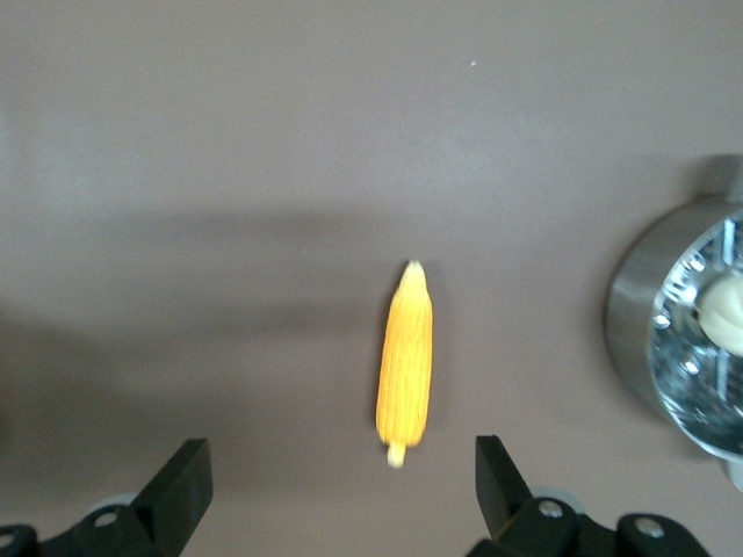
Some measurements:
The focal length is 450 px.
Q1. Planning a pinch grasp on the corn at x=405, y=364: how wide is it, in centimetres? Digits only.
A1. 4.8

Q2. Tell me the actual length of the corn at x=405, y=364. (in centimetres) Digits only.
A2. 21.0

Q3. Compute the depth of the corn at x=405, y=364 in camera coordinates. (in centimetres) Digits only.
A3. 41.6

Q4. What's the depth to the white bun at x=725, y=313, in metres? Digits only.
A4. 0.411

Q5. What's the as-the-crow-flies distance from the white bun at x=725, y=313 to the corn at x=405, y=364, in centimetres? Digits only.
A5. 29.9

